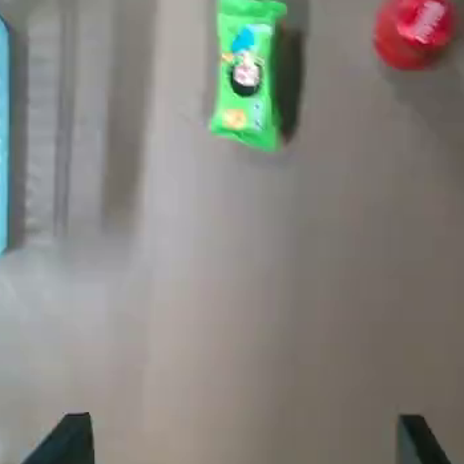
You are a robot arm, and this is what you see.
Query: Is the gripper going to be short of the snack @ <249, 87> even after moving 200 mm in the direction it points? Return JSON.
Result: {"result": true}
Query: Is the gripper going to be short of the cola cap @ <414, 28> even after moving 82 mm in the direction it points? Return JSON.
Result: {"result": true}
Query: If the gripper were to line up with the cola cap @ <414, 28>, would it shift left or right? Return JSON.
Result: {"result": "right"}
